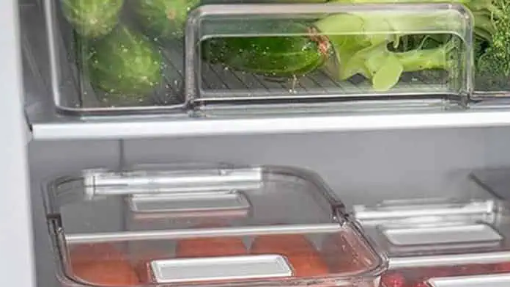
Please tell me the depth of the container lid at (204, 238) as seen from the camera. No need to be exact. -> 47 in
